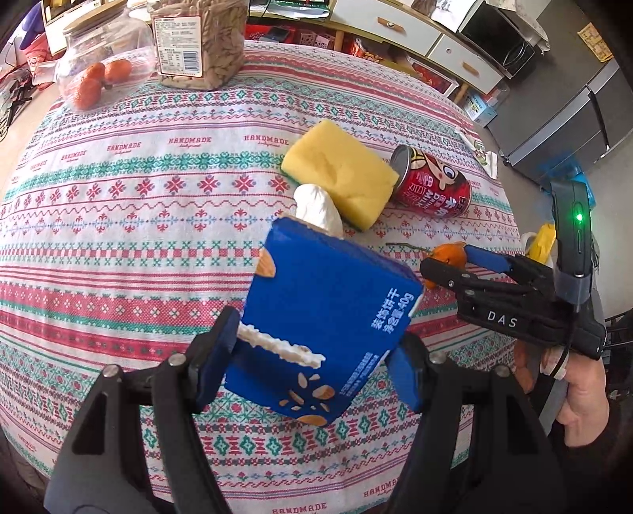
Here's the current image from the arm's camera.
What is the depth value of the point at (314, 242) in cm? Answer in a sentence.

From the look of it, the point at (314, 242) is 8.4 centimetres from the camera.

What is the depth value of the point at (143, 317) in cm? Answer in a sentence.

From the look of it, the point at (143, 317) is 13.2 centimetres from the camera.

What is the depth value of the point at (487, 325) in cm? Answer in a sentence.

From the look of it, the point at (487, 325) is 11.0 centimetres from the camera.

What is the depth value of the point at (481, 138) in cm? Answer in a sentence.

From the look of it, the point at (481, 138) is 100.5 centimetres from the camera.

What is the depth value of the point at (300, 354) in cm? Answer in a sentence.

From the look of it, the point at (300, 354) is 9.4 centimetres from the camera.

